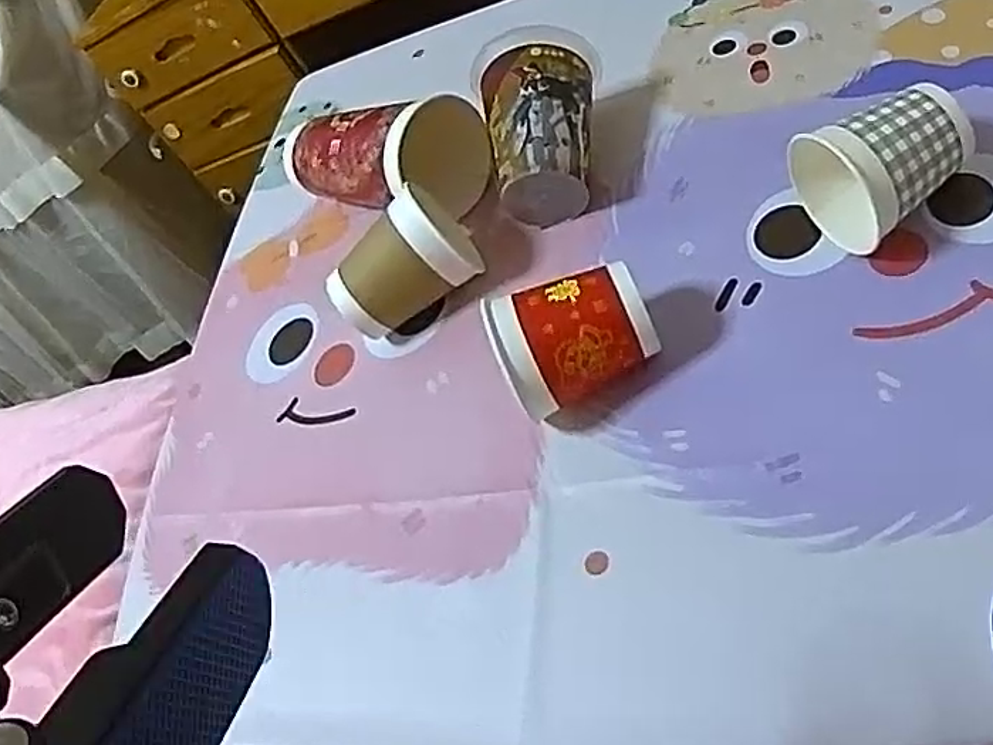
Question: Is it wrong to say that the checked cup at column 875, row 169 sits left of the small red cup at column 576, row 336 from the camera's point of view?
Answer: yes

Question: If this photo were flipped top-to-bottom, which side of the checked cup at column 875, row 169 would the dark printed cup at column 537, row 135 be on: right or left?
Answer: left

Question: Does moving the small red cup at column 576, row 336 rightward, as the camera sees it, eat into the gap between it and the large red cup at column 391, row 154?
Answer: no

